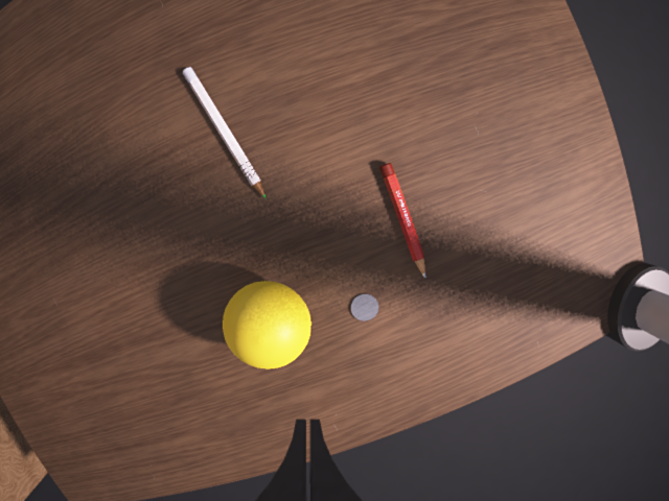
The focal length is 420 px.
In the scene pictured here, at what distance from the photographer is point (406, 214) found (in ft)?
1.06

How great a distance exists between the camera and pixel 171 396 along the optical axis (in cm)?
35.2

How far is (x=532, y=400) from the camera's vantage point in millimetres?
1160

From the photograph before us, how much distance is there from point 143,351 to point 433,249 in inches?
10.62

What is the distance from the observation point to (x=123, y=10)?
29.4 cm

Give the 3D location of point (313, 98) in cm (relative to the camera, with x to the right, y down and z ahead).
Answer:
(-1.7, -12.0, 31.6)

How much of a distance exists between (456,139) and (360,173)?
8.5 cm

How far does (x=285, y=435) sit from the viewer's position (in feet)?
1.19

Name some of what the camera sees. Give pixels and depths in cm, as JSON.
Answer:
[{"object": "pencil", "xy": [404, 215], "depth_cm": 32.4}, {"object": "coin", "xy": [364, 307], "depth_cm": 34.3}, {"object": "ball", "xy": [267, 325], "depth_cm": 27.7}]

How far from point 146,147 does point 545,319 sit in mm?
385

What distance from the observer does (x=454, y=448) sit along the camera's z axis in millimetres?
1174

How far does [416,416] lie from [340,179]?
0.744 feet

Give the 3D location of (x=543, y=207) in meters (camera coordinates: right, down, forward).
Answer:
(0.184, -0.038, 0.337)

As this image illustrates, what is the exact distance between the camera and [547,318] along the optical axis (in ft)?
1.16

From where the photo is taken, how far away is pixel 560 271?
0.35 m
